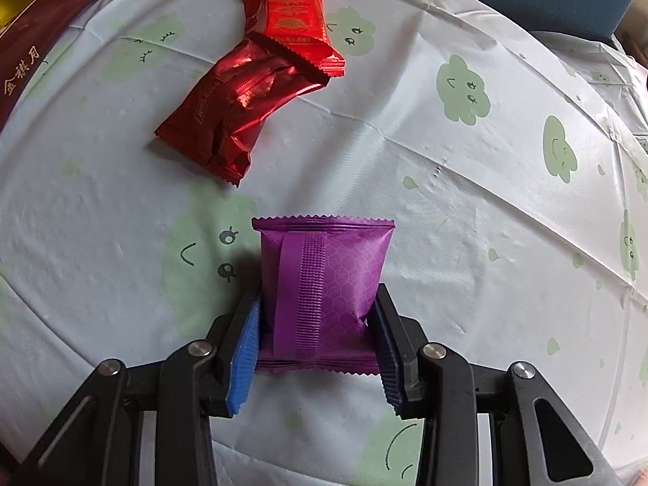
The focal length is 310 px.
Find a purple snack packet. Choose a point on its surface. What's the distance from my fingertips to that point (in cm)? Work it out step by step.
Where the fingertips would meet: at (317, 295), depth ≈ 12.9 cm
Purple snack packet: at (321, 266), depth ≈ 10.2 cm
Ahead = object depth - fingertip depth = 10.2 - 12.9 = -2.7 cm
Right of the fingertips ≈ 0.1 cm
Down from the fingertips ≈ -1.8 cm
Distance = √(ahead² + right² + down²) = √((-2.7)² + 0.1² + (-1.8)²) = 3.2 cm
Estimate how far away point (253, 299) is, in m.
0.103
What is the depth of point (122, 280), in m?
0.111
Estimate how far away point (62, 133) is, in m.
0.130
